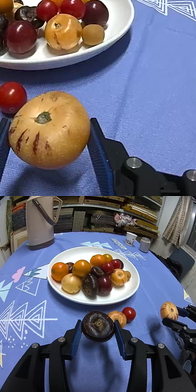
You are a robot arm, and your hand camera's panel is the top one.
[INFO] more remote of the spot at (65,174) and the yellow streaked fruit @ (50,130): spot at (65,174)
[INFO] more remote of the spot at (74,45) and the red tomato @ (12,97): spot at (74,45)
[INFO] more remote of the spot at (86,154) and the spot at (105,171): spot at (86,154)
